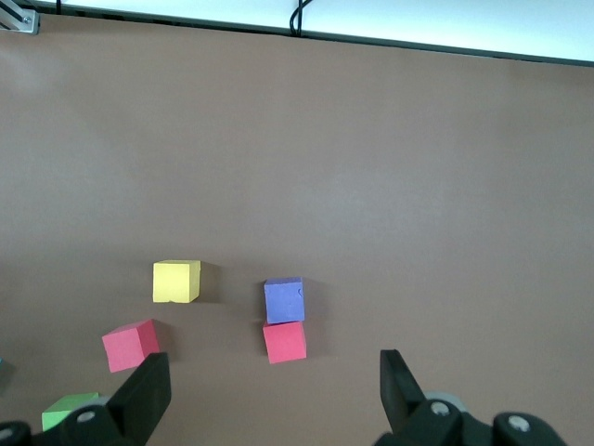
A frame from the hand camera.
Query: Suppose two copies of the yellow foam cube @ column 176, row 278 slid sideways at the same speed in opposite directions. Which way, left or right, is the one that exits the photo last going?
(A) right
(B) left
Result: (A)
Query: Pushing it toward the image centre, which direction does the yellow foam cube @ column 176, row 278 go: right or left?
(A) right
(B) left
Result: (A)
